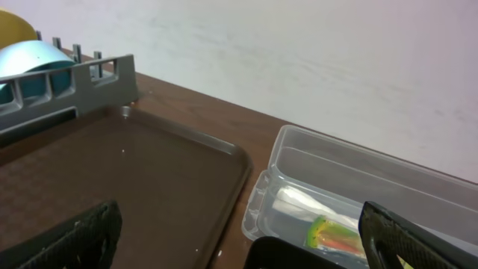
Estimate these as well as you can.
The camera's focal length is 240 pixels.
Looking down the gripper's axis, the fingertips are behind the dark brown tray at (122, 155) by 24.4 centimeters.
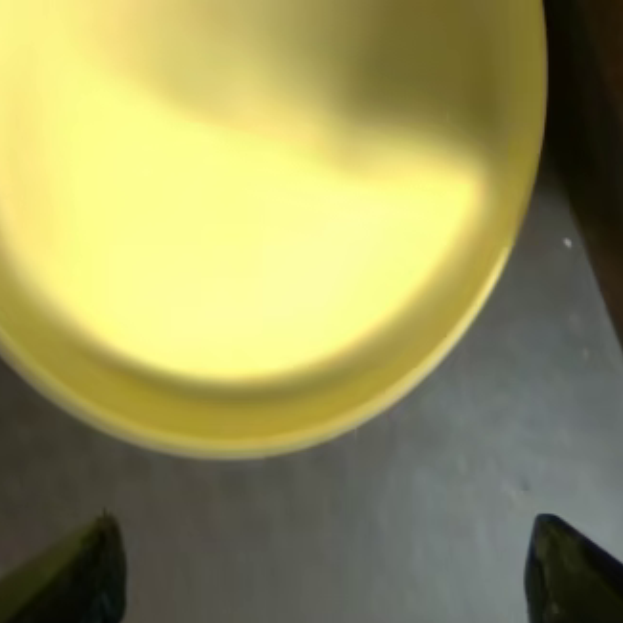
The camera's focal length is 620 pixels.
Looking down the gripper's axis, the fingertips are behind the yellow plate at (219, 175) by 10.9 centimeters.
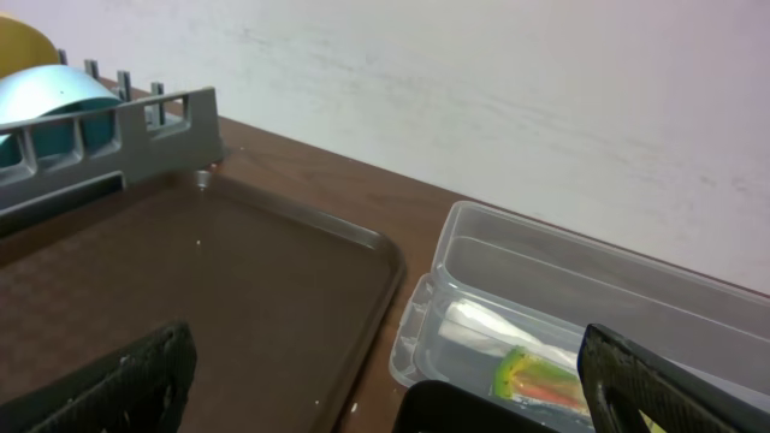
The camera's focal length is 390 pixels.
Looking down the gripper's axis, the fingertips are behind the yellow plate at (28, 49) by 28.8 centimeters.
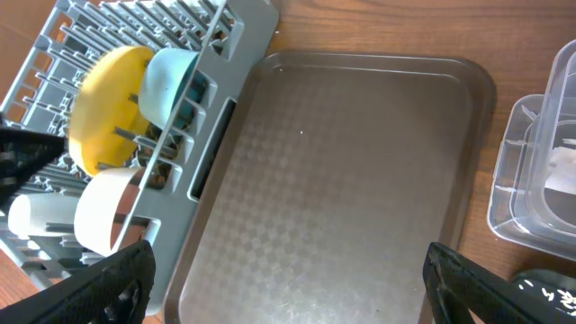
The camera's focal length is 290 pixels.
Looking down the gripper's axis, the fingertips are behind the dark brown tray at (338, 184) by 22.0 centimeters.
